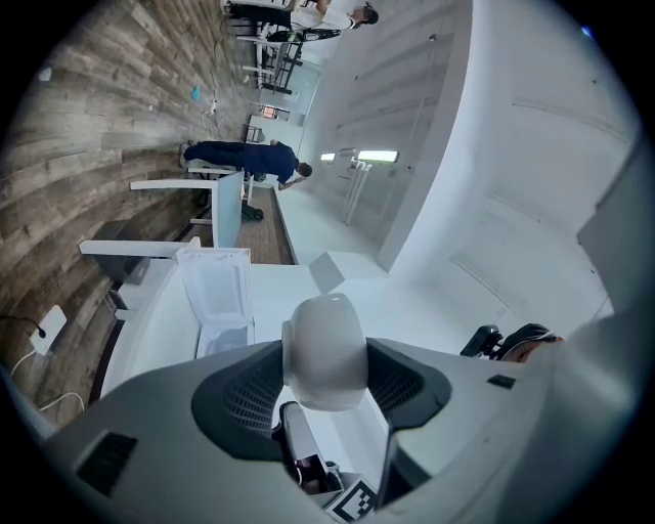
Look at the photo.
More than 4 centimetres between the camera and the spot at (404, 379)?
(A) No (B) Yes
(B)
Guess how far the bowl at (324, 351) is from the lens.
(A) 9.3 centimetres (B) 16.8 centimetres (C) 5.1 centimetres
(A)
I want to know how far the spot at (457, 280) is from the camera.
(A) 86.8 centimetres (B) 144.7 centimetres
(B)
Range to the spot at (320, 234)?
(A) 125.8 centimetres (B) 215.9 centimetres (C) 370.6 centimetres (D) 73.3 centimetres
(B)
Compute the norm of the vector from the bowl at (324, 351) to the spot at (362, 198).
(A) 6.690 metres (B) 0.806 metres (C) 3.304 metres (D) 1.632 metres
(C)
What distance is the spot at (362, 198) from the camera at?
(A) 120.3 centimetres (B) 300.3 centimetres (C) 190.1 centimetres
(B)
